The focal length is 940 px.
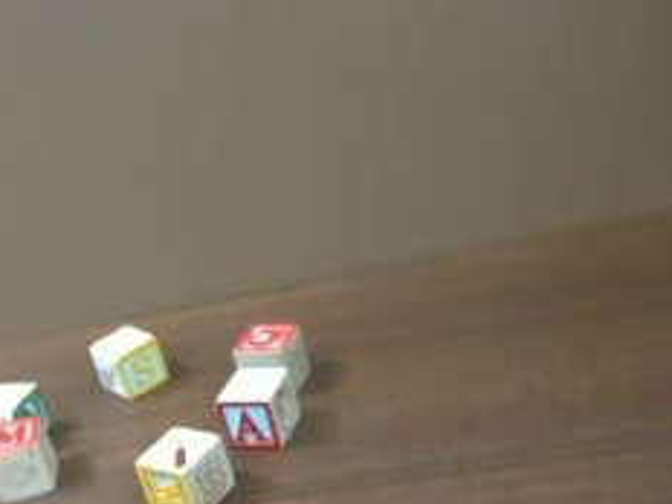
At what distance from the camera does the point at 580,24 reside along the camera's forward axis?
585 mm

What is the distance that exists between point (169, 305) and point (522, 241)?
242 millimetres

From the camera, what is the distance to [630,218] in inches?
24.67

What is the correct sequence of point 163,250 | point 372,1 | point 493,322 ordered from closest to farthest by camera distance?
point 493,322, point 372,1, point 163,250

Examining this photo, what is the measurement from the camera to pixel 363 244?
0.635 meters

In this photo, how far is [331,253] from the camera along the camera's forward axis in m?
0.637

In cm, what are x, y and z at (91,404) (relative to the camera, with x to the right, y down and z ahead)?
(-14.6, 9.1, 54.5)

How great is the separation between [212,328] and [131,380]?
0.081m

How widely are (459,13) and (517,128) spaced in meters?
0.082

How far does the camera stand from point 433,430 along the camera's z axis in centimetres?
45.0

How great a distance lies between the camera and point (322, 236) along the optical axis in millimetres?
631

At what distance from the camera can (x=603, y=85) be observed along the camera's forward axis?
0.599 meters

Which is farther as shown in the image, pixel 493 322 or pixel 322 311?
pixel 322 311

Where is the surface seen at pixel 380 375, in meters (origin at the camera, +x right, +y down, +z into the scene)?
(0.023, 0.067, 0.507)

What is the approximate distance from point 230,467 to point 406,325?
160 mm

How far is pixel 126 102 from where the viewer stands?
0.592 m

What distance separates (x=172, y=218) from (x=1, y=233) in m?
0.117

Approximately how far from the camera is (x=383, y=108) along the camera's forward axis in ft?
1.970

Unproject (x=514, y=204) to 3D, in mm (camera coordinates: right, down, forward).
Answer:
(115, -30, 628)

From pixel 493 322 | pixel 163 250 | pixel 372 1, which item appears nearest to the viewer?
pixel 493 322

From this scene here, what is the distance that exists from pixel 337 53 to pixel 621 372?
25.7 centimetres

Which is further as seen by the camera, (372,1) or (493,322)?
(372,1)
